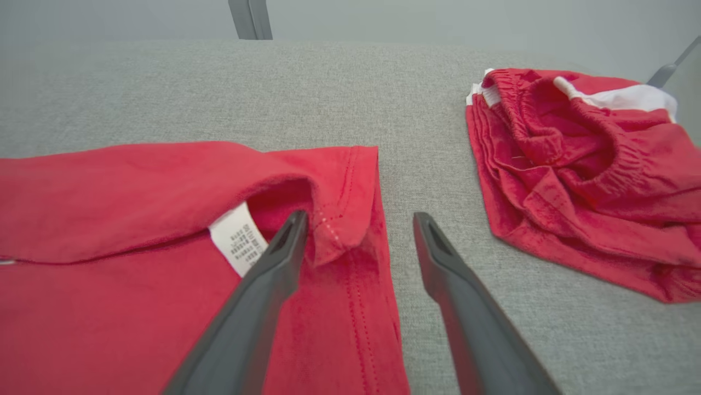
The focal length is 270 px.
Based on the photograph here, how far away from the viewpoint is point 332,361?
0.11 metres

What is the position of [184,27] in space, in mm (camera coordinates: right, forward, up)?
(-356, 560, 362)

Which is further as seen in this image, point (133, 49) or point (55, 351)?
point (133, 49)

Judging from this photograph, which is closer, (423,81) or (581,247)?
(581,247)

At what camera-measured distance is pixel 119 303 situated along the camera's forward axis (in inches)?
4.82

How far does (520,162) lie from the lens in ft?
0.56

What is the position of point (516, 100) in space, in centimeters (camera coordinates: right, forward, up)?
(12.0, 19.3, 7.0)

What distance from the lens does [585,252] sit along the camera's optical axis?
0.480 feet

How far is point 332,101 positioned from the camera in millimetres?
225

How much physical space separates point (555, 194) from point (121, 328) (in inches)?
8.70

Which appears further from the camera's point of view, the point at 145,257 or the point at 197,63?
the point at 197,63

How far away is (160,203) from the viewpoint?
13.8cm

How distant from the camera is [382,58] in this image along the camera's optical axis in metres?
0.29

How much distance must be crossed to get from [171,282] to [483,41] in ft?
2.33

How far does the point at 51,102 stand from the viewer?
8.73 inches

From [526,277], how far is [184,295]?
0.17 metres

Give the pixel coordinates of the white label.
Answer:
[237, 241]

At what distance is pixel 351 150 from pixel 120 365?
15.2 centimetres
